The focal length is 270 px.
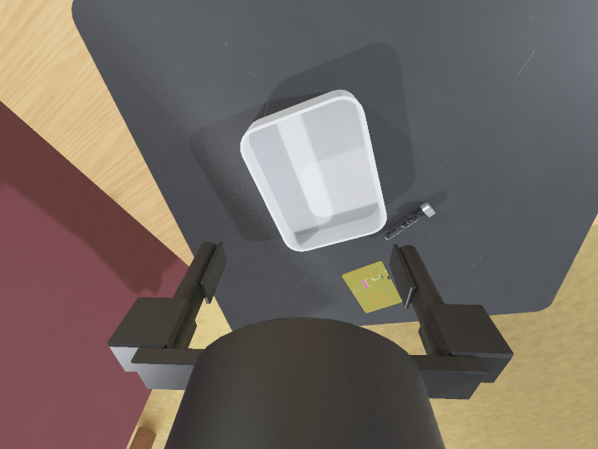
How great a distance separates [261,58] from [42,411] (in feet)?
1.84

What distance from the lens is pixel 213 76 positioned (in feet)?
0.75

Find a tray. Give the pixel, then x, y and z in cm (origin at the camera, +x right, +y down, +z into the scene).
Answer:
(316, 171), at (1.8, -5.2, 27.1)

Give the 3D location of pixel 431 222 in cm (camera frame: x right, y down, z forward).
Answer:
(14.7, -0.2, 30.4)

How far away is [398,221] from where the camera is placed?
12.01 inches

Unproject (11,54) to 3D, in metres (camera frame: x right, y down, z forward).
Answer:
(-0.236, -0.139, 0.225)

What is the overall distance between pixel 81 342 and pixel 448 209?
0.61 metres

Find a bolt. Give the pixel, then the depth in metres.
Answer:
(411,220), 0.292 metres

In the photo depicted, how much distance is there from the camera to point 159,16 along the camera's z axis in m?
0.21

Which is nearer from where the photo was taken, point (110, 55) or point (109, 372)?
point (110, 55)

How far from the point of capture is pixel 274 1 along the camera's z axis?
0.20 metres

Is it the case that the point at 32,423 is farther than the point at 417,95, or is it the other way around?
the point at 32,423

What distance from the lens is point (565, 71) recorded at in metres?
0.22

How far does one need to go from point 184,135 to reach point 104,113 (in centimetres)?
7.2

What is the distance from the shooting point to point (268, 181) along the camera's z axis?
0.28 metres

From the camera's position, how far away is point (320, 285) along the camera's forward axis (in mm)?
366

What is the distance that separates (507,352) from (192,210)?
0.952 feet

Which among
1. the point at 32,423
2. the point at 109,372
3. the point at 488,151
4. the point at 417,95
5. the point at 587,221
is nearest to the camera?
the point at 417,95

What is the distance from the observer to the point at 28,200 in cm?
50.2

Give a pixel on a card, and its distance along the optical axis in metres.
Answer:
(372, 287), 0.364 metres
